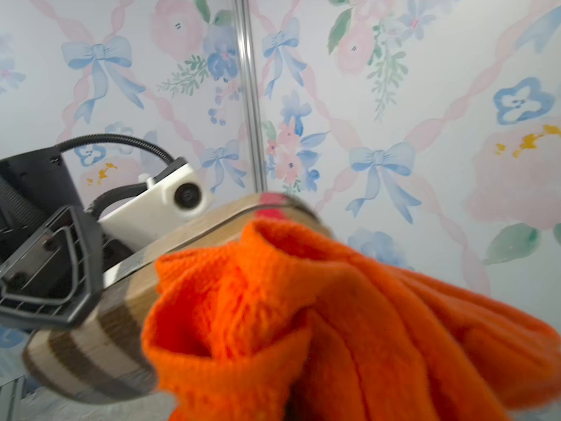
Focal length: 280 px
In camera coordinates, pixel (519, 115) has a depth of 437mm.
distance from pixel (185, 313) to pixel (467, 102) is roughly 549mm
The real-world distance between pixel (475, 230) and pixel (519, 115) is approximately 178mm.
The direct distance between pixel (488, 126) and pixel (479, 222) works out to 148mm.
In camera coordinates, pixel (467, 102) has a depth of 474mm.
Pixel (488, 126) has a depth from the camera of 465mm.
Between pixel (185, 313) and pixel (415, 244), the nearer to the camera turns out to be pixel (185, 313).
